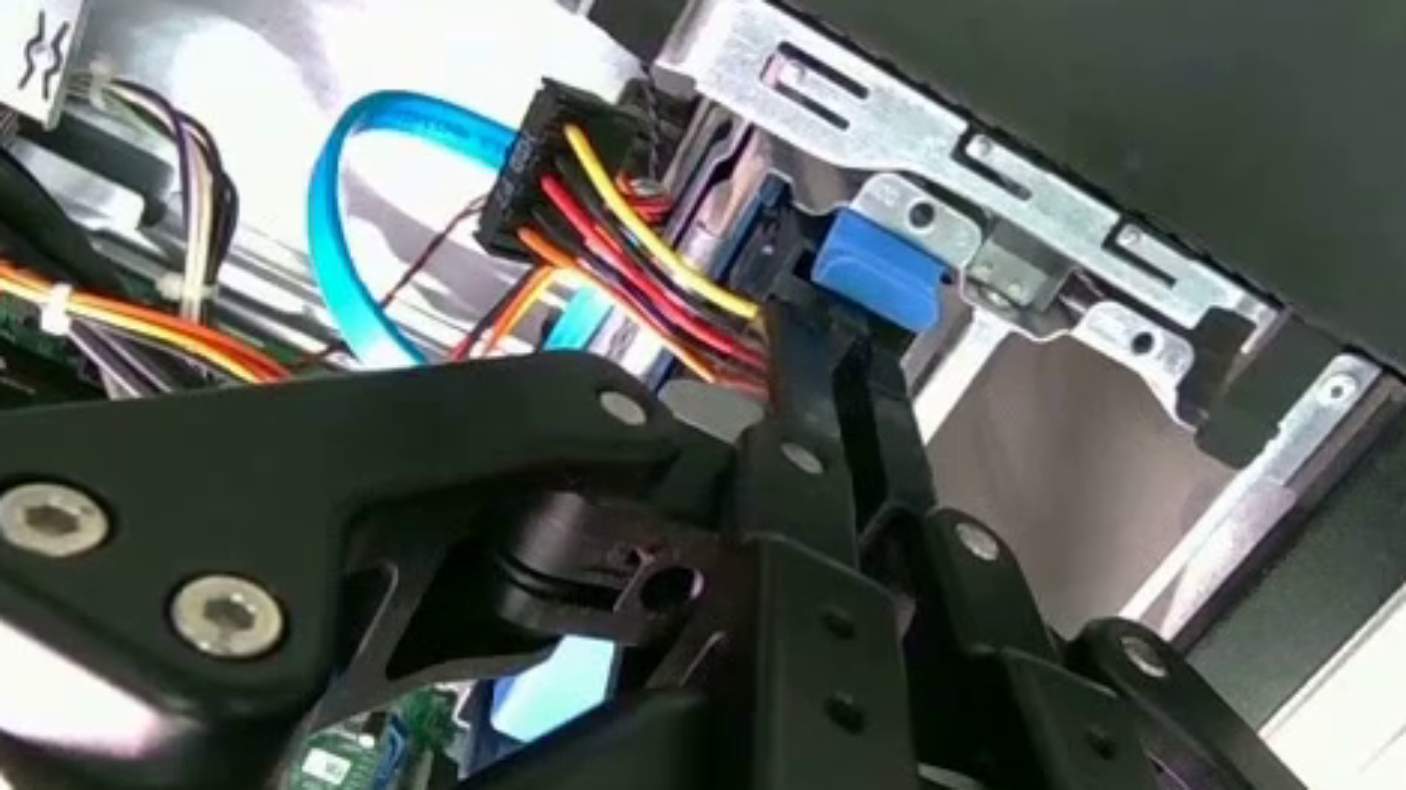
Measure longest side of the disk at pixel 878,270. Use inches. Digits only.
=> 0.7
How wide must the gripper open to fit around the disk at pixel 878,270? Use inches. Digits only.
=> 0.4
